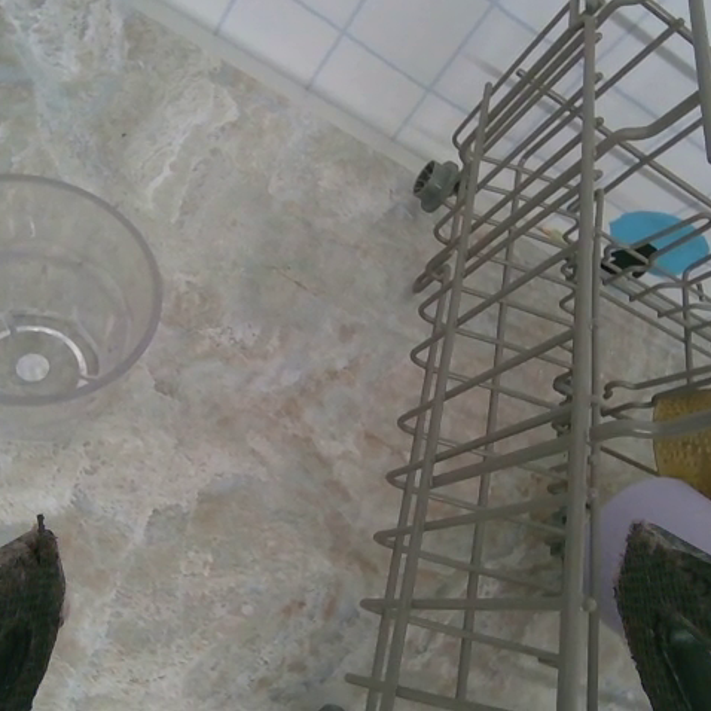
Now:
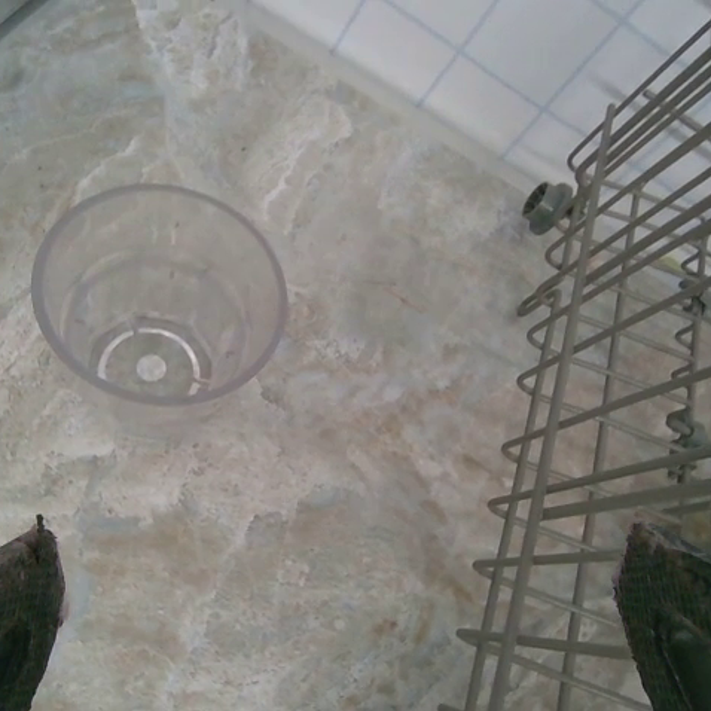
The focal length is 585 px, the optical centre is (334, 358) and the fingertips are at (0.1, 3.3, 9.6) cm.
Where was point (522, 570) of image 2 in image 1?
[415, 535]
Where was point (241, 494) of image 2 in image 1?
[138, 489]
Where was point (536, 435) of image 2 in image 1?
[427, 406]
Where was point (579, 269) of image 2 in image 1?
[461, 244]
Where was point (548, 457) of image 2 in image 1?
[436, 426]
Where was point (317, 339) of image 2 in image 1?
[211, 328]
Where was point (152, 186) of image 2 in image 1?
[15, 176]
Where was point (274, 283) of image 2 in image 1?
[149, 273]
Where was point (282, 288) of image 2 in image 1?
[158, 277]
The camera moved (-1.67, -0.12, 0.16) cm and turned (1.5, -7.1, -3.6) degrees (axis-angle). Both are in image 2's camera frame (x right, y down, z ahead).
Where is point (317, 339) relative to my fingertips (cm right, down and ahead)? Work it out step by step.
Match in image 1: (211, 328)
Lens distortion: small
With the camera's turn undone = (211, 328) rotated by (-1.5, 7.1, 3.6) degrees = (287, 338)
Disparity in x = 287 - 317 = -30 px
Pixels from centre = 287 - 334 = -47 px
Depth = (focal length * move right - pixels from centre * move ahead) / disparity = (585 * (-1.67) - (-47) * 0.16) / (-30) = (-976.95 - (-7.52)) / (-30) = -969.43 / (-30) = 32.3 cm
Right of the camera = (x - centre x) * depth / focal length = (317 - 334) * 32.3 / 585 = -0.9 cm
Down from the camera = (y - centre y) * depth / focal length = (339 - 358) * 32.3 / 585 = -1.0 cm
From the fingertips = (right, down, depth) - fingertips = (-0.9, -1.0, 32.3) - (0.1, 3.3, 9.6) = (-1.0, -4.3, 22.7) cm
Would closing now pinch that exact spot? no
